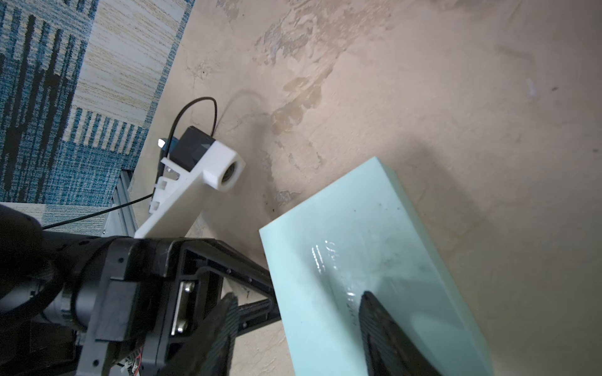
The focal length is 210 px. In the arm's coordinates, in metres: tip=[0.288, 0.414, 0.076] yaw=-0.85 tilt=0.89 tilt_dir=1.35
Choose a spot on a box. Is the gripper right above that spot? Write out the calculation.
Box: pixel (342, 244)
Where the gripper would land: (326, 294)
Gap right in the image ≈ 0.011 m
Gap up in the image ≈ 0.025 m
Image right, in the arm's axes = (cos(yaw), sin(yaw)) = (cos(-0.85), sin(-0.85)) = (0.660, -0.751)
Image up, in the arm's axes = (-sin(yaw), cos(yaw)) = (0.751, 0.660)
Move = gap right · image right + gap up · image up = 0.011 · (0.660, -0.751) + 0.025 · (0.751, 0.660) = (0.026, 0.008) m
Target = tip + move = (0.288, 0.414) + (0.026, 0.008) = (0.314, 0.422) m
Distance to move = √(0.026² + 0.008²) = 0.027 m
Lined up (within 0.02 m)? 0.027 ≥ 0.02, so no
